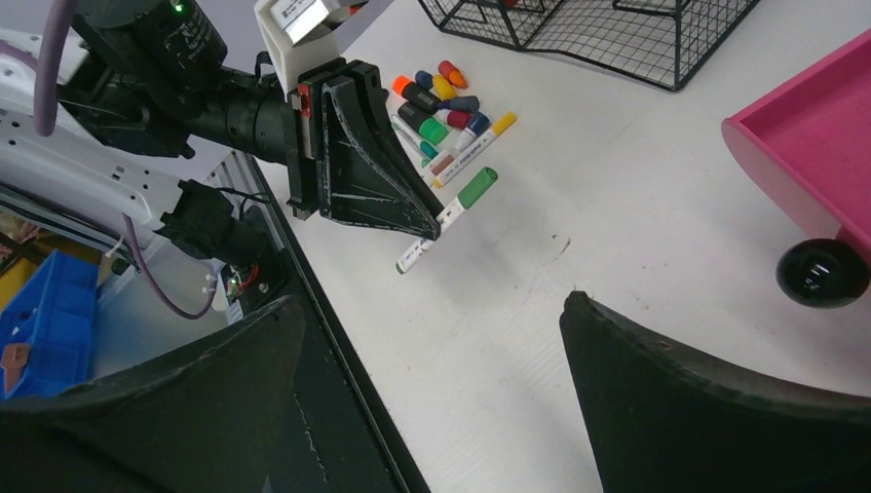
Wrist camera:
Filling the blank in 'the black knob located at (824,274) is to the ___ of the yellow cap located at (509,117)', which word makes it true, right or left?
Answer:
right
Would 'it's to the left of the yellow cap located at (509,117)' be a correct hint for locating the black knob in this photo?
Answer:
no
Suppose the lens is sharp at the distance of the black knob. Is the yellow cap located at (509,117) blurry from being in front of the focus or behind the focus?
Answer:
behind the focus
